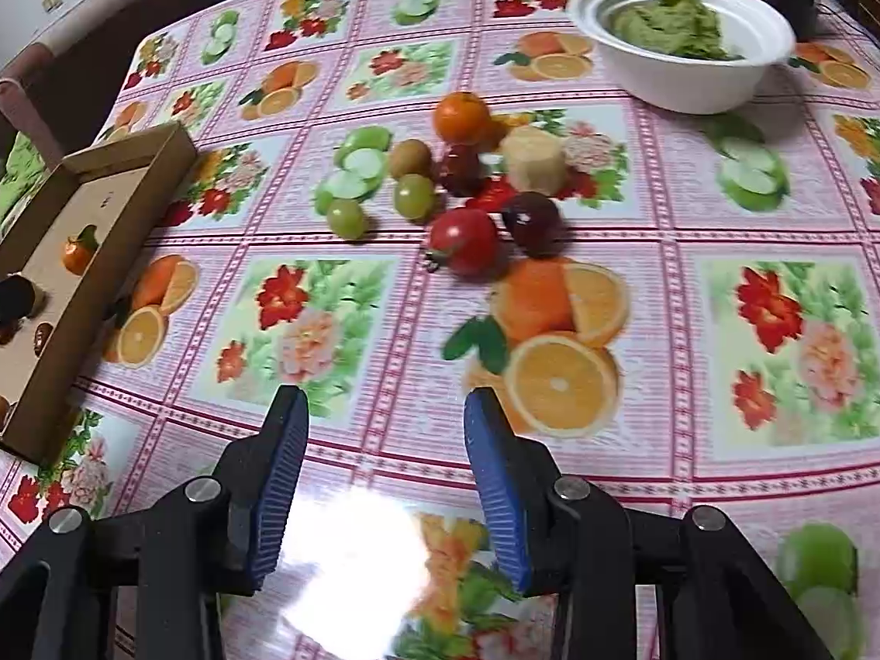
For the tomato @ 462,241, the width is 0.033 meters.
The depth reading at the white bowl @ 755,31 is 0.209 meters.
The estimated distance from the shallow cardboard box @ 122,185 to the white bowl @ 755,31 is 0.547 meters.
